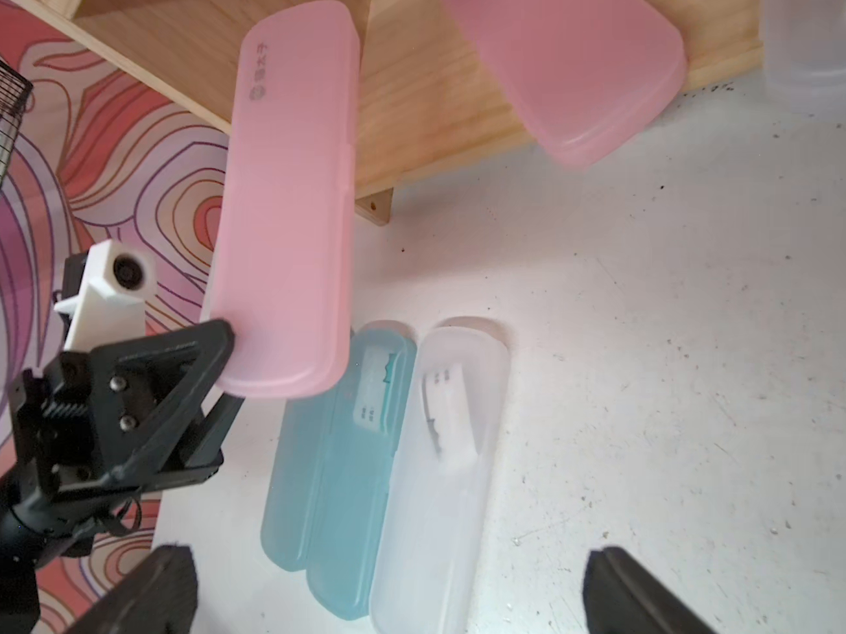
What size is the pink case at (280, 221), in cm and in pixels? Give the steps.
Actual span ≈ 22.5 cm
Edge pixels: (274, 397), (288, 9)
Span in the image = sqrt((288 - 274)^2 + (397 - 9)^2) = 388 px
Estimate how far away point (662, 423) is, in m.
0.25
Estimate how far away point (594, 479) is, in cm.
26.4
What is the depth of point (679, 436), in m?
0.24
